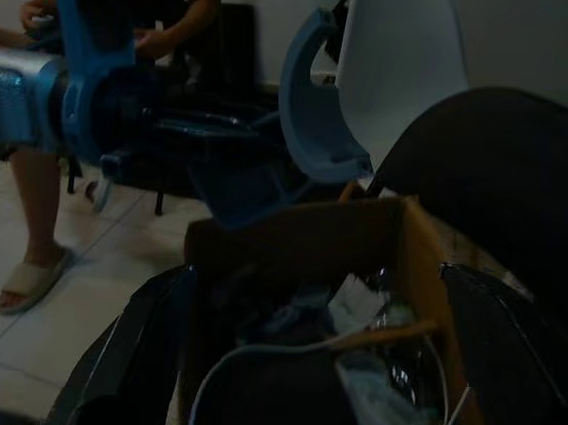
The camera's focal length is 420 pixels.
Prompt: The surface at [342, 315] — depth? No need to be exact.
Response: 0.62 m

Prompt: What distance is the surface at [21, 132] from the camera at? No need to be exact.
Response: 0.22 m

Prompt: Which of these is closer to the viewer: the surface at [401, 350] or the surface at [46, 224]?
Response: the surface at [401, 350]

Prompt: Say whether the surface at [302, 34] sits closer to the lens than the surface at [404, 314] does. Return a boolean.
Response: true

